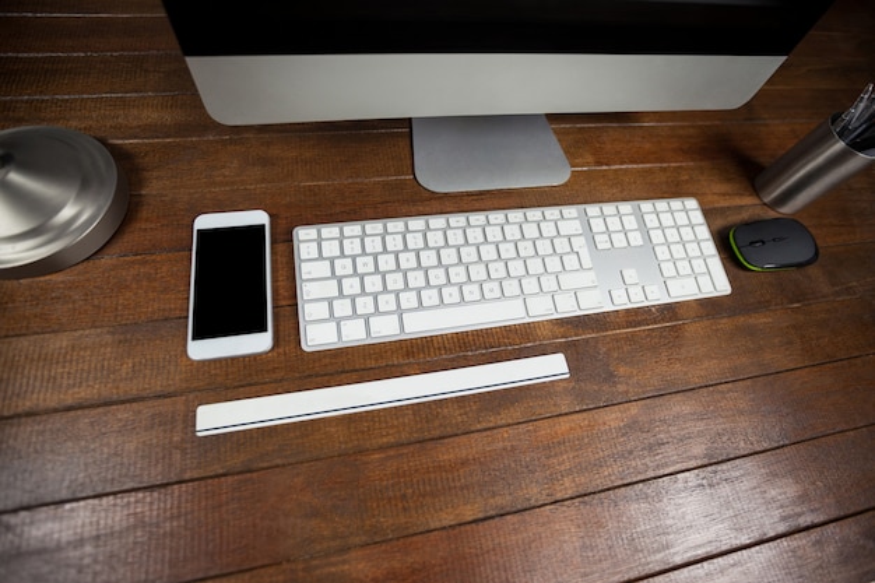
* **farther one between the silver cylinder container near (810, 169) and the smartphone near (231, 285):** silver cylinder container
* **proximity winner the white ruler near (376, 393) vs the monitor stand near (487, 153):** white ruler
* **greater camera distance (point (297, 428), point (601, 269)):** point (601, 269)
